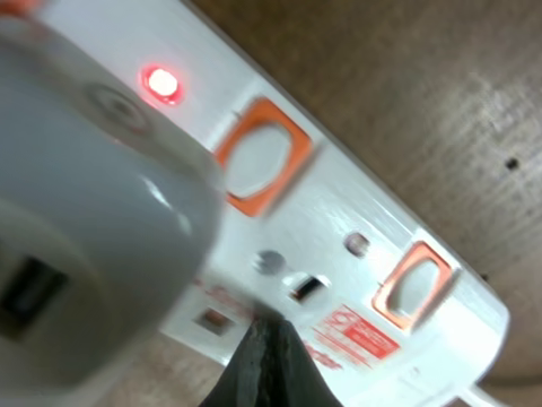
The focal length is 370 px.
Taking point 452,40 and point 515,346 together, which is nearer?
point 452,40

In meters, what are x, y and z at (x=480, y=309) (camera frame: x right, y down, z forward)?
(0.060, 0.030, 0.104)

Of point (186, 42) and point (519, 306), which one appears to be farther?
point (519, 306)

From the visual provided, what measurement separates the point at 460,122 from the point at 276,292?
69 millimetres

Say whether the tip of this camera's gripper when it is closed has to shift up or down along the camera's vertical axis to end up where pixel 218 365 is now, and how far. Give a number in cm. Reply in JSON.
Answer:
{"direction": "down", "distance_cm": 2.7}

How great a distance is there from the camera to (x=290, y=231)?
83mm

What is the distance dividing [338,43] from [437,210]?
60 millimetres

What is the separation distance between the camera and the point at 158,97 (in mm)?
69

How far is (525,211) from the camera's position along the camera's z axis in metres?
0.12

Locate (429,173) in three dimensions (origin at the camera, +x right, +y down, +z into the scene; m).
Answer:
(0.047, -0.009, 0.108)

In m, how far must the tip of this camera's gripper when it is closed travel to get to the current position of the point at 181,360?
0.06

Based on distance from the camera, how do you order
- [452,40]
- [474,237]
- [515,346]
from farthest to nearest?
[515,346] > [474,237] > [452,40]

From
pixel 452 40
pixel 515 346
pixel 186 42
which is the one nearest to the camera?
pixel 186 42

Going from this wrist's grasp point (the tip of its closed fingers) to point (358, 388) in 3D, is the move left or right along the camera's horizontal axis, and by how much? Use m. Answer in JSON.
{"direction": "right", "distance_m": 0.026}

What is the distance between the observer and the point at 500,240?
0.12 m

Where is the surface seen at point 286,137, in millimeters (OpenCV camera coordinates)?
(3, -14, 76)

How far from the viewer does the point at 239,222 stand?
0.08 metres

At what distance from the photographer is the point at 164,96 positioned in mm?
69

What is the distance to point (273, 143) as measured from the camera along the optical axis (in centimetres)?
7.6

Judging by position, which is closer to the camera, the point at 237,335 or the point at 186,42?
the point at 186,42

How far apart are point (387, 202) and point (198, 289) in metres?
0.05

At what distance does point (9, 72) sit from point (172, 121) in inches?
1.08

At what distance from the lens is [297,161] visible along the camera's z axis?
7.8 cm

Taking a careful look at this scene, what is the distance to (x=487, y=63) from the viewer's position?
95 millimetres

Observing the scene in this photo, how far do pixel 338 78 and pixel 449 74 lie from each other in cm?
3.0

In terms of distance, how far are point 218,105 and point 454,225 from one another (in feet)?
0.28

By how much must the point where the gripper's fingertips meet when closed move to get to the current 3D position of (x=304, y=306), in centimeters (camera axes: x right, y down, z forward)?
(0.8, -0.8, -0.2)
